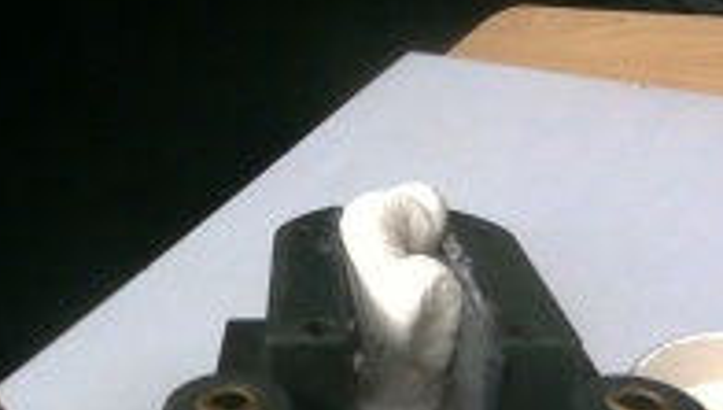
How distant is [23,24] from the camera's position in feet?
2.947

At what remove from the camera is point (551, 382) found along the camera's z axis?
0.254 ft

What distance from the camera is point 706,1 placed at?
1495mm

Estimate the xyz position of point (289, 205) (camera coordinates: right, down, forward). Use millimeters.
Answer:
(-46, 0, 504)

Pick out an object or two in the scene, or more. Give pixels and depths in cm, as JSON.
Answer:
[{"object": "white marshmallow", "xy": [400, 301], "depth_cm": 9.3}]

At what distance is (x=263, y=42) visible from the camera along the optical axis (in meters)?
1.086

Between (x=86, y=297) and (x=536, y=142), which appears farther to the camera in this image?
(x=86, y=297)

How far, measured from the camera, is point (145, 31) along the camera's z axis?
3.229 feet

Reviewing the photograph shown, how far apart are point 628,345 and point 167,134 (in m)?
0.805

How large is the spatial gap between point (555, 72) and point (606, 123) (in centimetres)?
11.0

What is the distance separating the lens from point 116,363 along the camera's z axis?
1.469ft

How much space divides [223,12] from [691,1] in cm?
90.5

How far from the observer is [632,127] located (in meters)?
0.425

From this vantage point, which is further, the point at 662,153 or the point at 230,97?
the point at 230,97

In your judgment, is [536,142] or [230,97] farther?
[230,97]

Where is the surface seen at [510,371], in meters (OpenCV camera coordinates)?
(0.014, 0.016, 0.077)

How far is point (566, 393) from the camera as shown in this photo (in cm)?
7.7

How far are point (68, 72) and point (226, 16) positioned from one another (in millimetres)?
221
